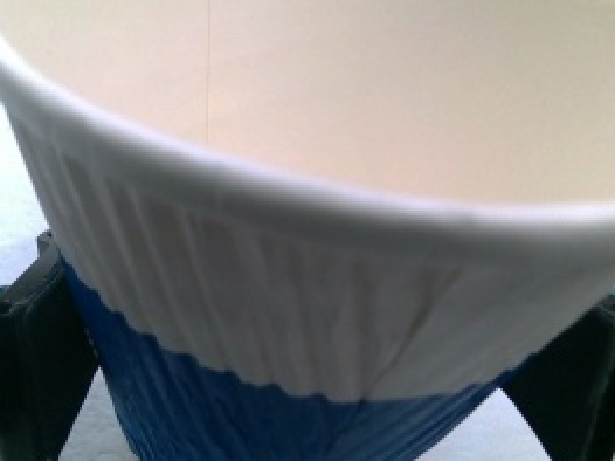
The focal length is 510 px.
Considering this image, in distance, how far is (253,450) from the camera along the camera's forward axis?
6.6 cm

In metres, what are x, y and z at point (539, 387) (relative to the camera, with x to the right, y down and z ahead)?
(0.037, 0.025, 0.086)

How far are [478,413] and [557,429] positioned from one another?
6.0 centimetres

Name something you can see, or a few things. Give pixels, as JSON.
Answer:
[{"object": "cup", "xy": [330, 253]}]

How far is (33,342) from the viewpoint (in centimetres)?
6.6

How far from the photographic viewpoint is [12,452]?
7.0 centimetres

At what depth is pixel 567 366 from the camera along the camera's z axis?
8.0cm

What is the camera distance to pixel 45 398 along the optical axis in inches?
2.74

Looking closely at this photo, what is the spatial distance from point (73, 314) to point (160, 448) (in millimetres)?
25

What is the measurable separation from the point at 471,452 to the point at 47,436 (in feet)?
0.338

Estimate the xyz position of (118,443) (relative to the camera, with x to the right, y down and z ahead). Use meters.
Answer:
(-0.044, 0.050, 0.112)

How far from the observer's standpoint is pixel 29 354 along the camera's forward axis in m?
0.066

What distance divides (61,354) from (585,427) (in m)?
0.077

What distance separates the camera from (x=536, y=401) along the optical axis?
0.086 meters

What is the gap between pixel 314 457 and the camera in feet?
0.220
